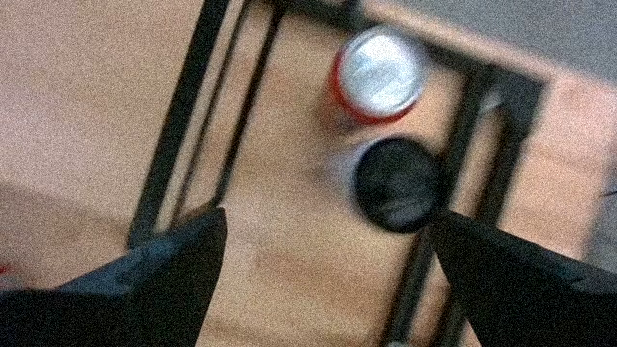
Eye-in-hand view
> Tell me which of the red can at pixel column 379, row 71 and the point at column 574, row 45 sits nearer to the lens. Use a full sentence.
Comparing the red can at pixel column 379, row 71 with the point at column 574, row 45, the nearer to the camera is the red can at pixel column 379, row 71.
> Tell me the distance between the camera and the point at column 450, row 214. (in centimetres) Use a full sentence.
The point at column 450, row 214 lies at roughly 9.8 cm from the camera.
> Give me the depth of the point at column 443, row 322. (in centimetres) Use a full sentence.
In this image, the depth of the point at column 443, row 322 is roughly 31.9 cm.
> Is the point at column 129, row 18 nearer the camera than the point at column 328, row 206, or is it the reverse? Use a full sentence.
Looking at the point at column 129, row 18 and the point at column 328, row 206, the camera sits closer to the point at column 129, row 18.
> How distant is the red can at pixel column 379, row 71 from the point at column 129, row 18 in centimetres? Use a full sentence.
The red can at pixel column 379, row 71 lies at a distance from the point at column 129, row 18 of about 14.6 cm.
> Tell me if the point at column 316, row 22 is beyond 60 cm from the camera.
no
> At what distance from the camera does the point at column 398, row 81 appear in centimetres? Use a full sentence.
From the viewpoint of this photo, the point at column 398, row 81 is 20.3 cm away.
